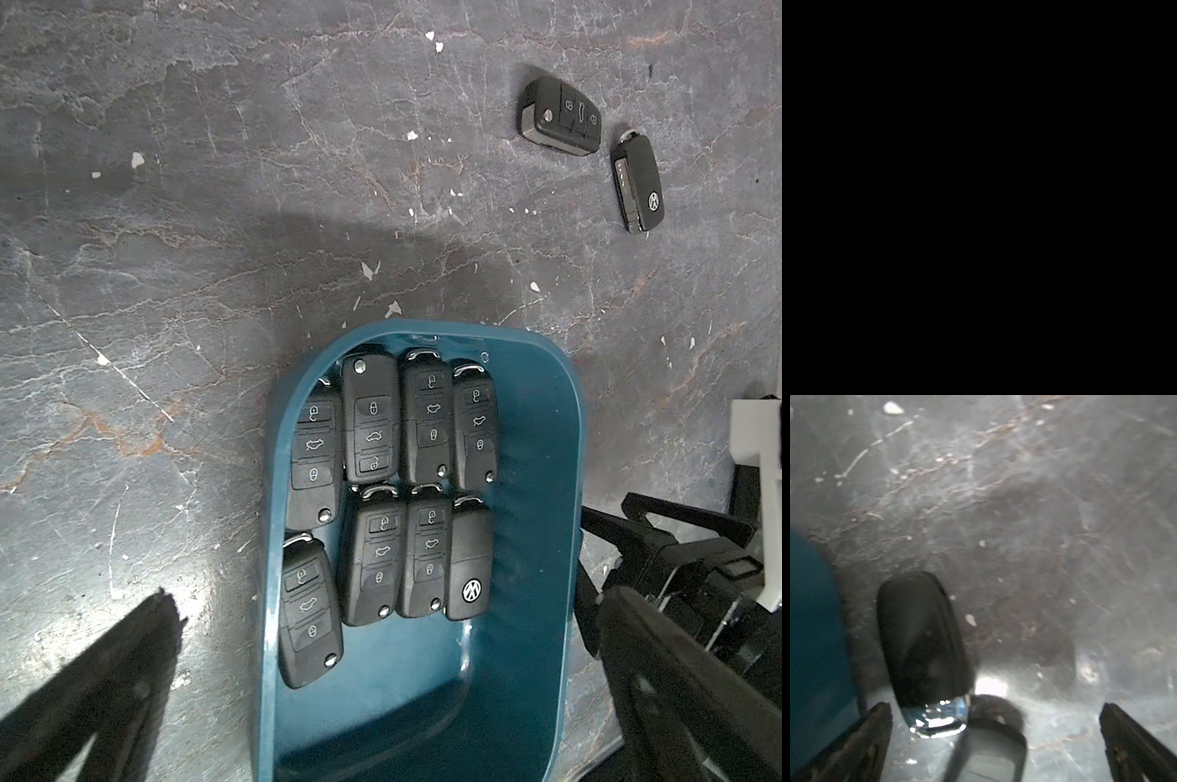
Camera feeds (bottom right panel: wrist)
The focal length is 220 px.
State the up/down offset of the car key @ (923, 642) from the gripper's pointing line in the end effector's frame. 0.9 in up.
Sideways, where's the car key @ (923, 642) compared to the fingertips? 1.4 in to the left.
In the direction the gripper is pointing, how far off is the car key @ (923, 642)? 0.7 in.
